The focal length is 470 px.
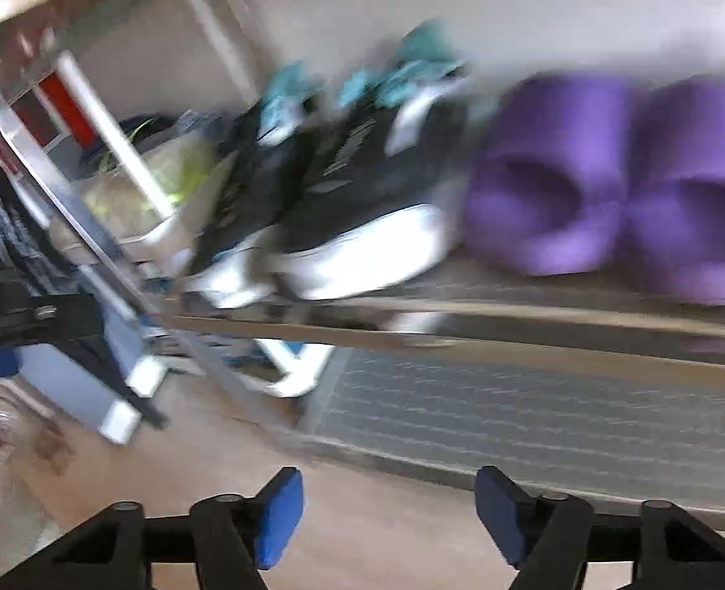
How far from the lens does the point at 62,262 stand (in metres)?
0.600

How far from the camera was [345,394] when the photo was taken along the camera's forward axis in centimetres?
60.7

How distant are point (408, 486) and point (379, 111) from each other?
0.426 metres

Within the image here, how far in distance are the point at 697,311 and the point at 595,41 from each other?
1.043ft

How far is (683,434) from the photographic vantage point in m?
0.389

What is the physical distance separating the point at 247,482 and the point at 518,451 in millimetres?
394

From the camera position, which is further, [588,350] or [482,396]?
[482,396]

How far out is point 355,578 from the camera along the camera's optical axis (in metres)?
0.476

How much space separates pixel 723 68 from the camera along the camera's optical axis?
0.318m

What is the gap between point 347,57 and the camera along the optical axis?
1.637 feet

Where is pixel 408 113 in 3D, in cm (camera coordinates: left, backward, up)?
(-3.1, -31.6, 13.0)

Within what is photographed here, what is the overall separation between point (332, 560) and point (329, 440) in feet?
0.498

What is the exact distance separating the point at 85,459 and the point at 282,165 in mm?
832

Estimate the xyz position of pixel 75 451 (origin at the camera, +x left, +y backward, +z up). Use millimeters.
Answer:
(645, -856, -322)

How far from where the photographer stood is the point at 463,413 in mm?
520

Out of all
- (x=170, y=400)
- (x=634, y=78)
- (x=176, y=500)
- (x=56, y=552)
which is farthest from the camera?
(x=170, y=400)

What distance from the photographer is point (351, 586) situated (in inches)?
18.55

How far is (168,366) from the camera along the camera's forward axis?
0.817 metres

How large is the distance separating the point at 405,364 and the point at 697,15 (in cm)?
53.7

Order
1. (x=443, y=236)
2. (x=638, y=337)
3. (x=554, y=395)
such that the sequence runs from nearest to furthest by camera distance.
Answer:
(x=638, y=337) < (x=443, y=236) < (x=554, y=395)

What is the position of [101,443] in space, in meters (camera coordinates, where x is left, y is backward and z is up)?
(0.552, -0.835, -0.290)

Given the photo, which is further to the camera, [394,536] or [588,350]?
[394,536]

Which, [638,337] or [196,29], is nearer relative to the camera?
[638,337]
